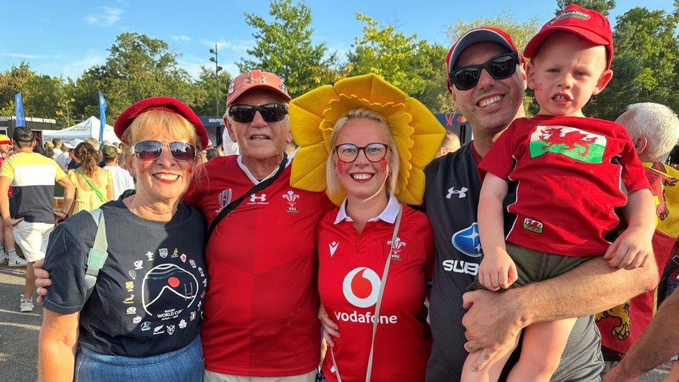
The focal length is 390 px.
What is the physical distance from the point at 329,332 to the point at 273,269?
1.56ft

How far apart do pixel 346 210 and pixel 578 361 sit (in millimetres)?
1364

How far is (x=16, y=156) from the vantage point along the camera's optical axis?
6184 millimetres

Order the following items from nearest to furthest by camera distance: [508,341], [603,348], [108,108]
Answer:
[508,341] → [603,348] → [108,108]

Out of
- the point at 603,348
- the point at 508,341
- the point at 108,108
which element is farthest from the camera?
the point at 108,108

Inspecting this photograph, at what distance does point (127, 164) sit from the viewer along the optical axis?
2.16m

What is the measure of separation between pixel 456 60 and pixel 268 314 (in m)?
1.81

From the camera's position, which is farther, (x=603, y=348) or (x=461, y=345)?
(x=603, y=348)

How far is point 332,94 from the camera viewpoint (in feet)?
7.86

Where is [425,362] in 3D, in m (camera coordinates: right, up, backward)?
(0.47, -0.95, -2.17)

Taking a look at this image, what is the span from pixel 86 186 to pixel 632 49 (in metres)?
35.8

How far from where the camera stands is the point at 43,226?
6.31 m

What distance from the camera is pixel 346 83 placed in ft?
7.49

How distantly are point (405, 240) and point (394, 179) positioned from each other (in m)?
0.39

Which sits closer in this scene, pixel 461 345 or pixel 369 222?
pixel 461 345

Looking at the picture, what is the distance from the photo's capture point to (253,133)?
2471 millimetres

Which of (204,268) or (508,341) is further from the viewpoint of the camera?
(204,268)

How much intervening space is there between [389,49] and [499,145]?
2020 centimetres

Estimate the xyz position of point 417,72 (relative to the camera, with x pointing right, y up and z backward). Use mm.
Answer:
(5041, 7731, -25531)

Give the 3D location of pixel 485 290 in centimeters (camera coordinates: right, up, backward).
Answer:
(65, -44, -175)

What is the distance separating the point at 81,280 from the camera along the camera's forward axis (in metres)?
1.77

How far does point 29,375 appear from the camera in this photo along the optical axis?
162 inches

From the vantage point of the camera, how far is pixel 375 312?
2.06 m
